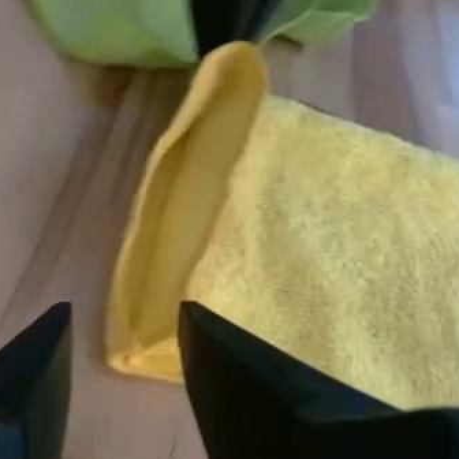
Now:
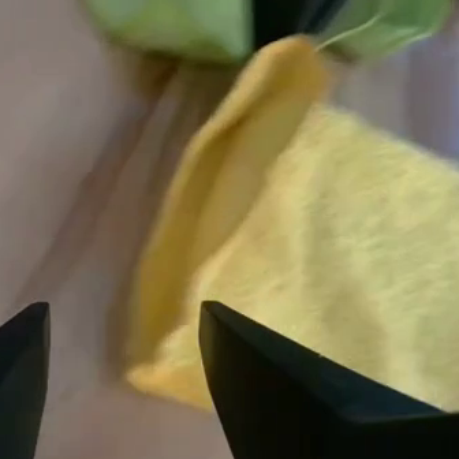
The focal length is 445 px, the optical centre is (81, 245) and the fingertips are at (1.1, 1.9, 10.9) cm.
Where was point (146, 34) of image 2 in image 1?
[102, 51]
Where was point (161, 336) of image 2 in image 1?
[136, 324]
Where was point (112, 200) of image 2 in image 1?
[84, 205]
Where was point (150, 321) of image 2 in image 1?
[125, 314]
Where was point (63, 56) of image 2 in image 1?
[27, 80]
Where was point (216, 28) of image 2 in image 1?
[164, 39]
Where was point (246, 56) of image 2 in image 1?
[194, 63]
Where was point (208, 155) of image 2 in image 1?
[167, 158]
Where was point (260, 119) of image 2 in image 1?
[212, 121]
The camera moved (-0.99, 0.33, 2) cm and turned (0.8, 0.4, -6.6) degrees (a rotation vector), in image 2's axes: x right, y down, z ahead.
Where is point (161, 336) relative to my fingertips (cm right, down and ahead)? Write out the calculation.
In image 1: (136, 324)
Lens distortion: small
Without the rotation = (136, 324) rotated by (-0.8, -0.4, 6.6) degrees = (123, 336)
Shift in x = 123 - 161 = -38 px
Pixels from centre = 123 - 81 = 42 px
Depth = (focal length * move right - pixels from centre * move ahead) / shift = (445 * (-0.99) - 42 * 2) / (-38) = (-440.55 - 84) / (-38) = -524.55 / (-38) = 13.8 cm
Right of the camera = (x - centre x) * depth / focal length = (161 - 81) * 13.8 / 445 = 2.5 cm
Down from the camera = (y - centre y) * depth / focal length = (336 - 245) * 13.8 / 445 = 2.8 cm
From the fingertips = (right, down, depth) - fingertips = (2.5, 2.8, 13.8) - (1.1, 1.9, 10.9) = (1.4, 0.9, 2.9) cm
If I closed now, would that point be between the fingertips? no
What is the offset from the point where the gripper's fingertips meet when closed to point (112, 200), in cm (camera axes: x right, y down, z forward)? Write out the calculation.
In image 1: (84, 205)
Lens distortion: small
Without the rotation = (84, 205) rotated by (-0.8, -0.4, 6.6) degrees = (85, 212)
Shift in x = 85 - 112 = -27 px
Pixels from centre = 85 - 81 = 4 px
Depth = (focal length * move right - pixels from centre * move ahead) / shift = (445 * (-0.99) - 4 * 2) / (-27) = (-440.55 - 8) / (-27) = -448.55 / (-27) = 16.6 cm
Right of the camera = (x - centre x) * depth / focal length = (112 - 81) * 16.6 / 445 = 1.2 cm
Down from the camera = (y - centre y) * depth / focal length = (200 - 245) * 16.6 / 445 = -1.7 cm
From the fingertips = (right, down, depth) - fingertips = (1.2, -1.7, 16.6) - (1.1, 1.9, 10.9) = (0.1, -3.6, 5.7) cm
If I closed now, would that point be between the fingertips? no
